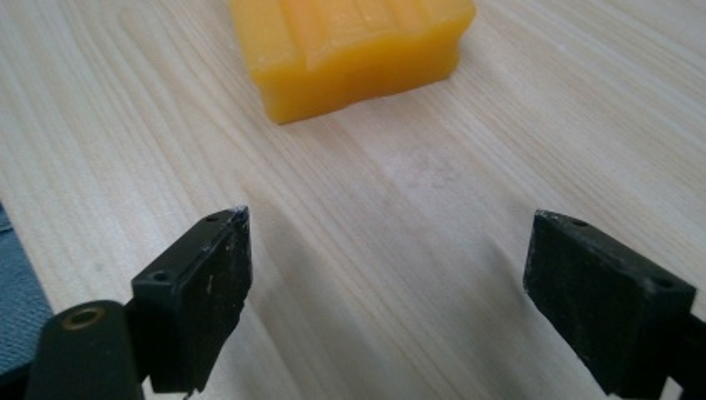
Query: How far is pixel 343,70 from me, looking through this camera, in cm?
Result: 11.3
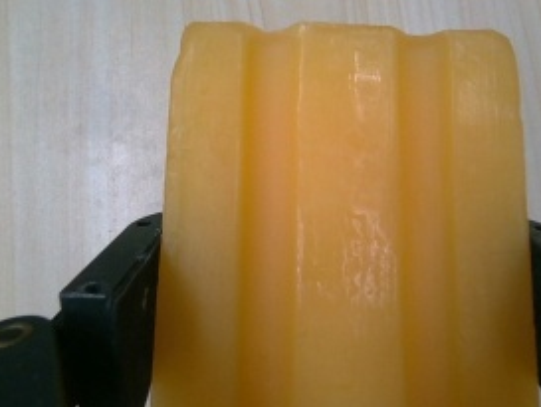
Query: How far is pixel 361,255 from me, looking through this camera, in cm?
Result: 7.3
